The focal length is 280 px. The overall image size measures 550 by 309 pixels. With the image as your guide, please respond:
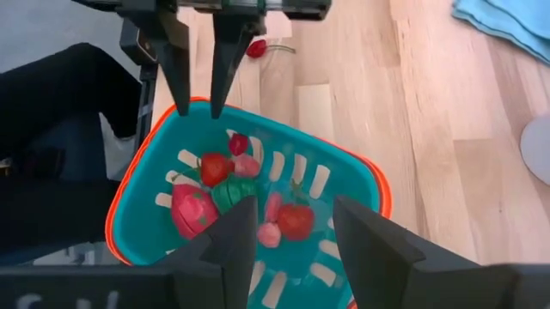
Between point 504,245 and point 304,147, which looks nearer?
point 304,147

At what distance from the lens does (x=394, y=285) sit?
0.211 ft

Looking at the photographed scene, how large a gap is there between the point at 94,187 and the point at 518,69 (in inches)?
31.10

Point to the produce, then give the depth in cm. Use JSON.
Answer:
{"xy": [225, 192], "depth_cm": 30.2}

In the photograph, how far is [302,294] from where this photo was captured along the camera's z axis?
11.23 inches

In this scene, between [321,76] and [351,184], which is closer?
[351,184]

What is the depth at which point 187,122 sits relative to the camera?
28.8 centimetres

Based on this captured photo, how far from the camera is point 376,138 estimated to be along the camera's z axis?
340mm

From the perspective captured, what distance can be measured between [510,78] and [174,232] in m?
0.44

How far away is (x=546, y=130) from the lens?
30.2cm

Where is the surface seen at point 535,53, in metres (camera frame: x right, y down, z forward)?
(0.325, -0.126, 0.340)

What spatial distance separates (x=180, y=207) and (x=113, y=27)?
1636 mm

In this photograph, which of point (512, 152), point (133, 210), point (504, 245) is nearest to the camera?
point (133, 210)

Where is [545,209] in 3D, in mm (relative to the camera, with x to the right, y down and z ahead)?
(295, 59, 298)

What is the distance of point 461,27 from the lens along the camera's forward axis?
1.199 feet

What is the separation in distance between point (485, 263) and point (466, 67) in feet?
0.77

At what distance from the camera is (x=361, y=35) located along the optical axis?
38.0cm

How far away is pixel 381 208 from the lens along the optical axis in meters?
0.23
